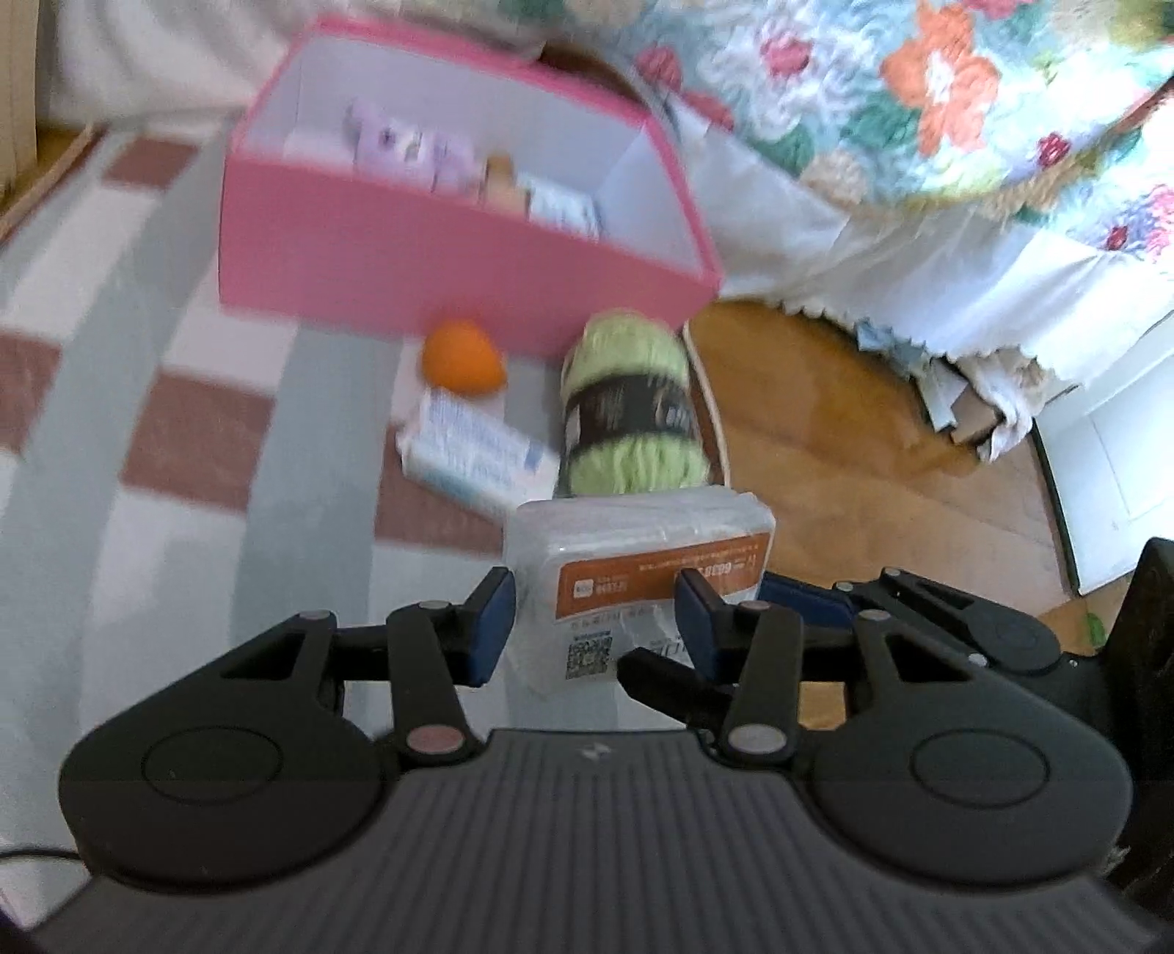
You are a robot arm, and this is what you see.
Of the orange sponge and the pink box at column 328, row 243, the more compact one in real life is the orange sponge.
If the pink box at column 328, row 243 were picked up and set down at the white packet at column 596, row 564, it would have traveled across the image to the right.
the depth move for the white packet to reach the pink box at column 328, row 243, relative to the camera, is farther
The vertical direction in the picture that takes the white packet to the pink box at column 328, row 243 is up.
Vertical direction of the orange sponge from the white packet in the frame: up
